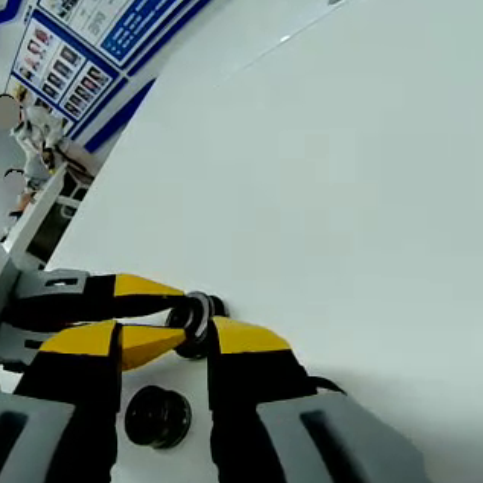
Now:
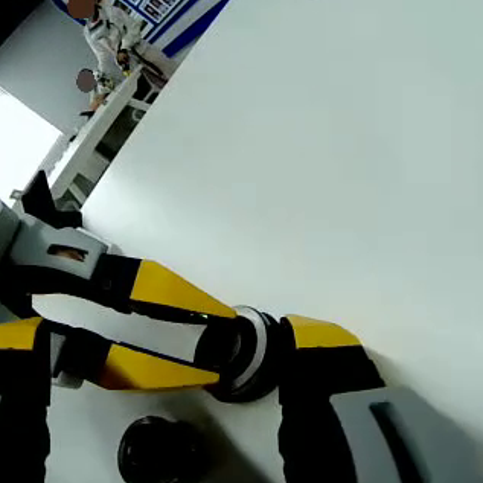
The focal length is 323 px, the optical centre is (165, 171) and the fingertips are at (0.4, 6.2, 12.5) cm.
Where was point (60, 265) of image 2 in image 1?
[58, 291]
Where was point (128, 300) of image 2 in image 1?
[113, 299]
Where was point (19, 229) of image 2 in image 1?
[19, 274]
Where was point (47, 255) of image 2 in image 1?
[46, 287]
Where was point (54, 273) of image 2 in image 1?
[55, 296]
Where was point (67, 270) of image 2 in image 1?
[65, 292]
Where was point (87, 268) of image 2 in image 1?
[79, 287]
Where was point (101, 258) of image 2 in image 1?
[87, 280]
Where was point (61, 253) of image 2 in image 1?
[57, 284]
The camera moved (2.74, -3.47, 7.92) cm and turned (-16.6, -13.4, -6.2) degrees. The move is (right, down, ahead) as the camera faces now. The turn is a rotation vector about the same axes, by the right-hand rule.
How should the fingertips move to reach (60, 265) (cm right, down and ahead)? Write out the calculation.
In image 1: (58, 291)
Lens distortion: significant, but it mostly cancels in the depth
With the camera's turn undone = (58, 291) rotated by (16.6, 13.4, 6.2) degrees = (135, 182)
Disparity in y = 182 - 265 = -83 px
Pixels from centre = 182 - 171 = 11 px
Depth = (focal length * move down - pixels from centre * move ahead) / disparity = (323 * (-3.47) - 11 * 7.92) / (-83) = (-1120.81 - 87.12) / (-83) = -1207.93 / (-83) = 14.6 cm
Right of the camera ~ -5.1 cm
Down from the camera ~ 4.6 cm
From the fingertips = (right, down, depth) - fingertips = (-5.1, 4.6, 14.6) - (0.4, 6.2, 12.5) = (-5.5, -1.6, 2.1) cm
Would closing now pinch that exact spot? no
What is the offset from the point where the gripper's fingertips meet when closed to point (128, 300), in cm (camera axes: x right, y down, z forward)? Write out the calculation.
In image 1: (113, 299)
Lens distortion: small
With the camera's turn undone = (113, 299) rotated by (16.6, 13.4, 6.2) degrees = (183, 196)
Disparity in y = 196 - 300 = -104 px
Pixels from centre = 196 - 171 = 25 px
Depth = (focal length * move down - pixels from centre * move ahead) / disparity = (323 * (-3.47) - 25 * 7.92) / (-104) = (-1120.81 - 198) / (-104) = -1318.81 / (-104) = 12.7 cm
Right of the camera ~ -1.5 cm
Down from the camera ~ 5.4 cm
From the fingertips = (right, down, depth) - fingertips = (-1.5, 5.4, 12.7) - (0.4, 6.2, 12.5) = (-1.9, -0.8, 0.2) cm
Would closing now pinch that exact spot? yes
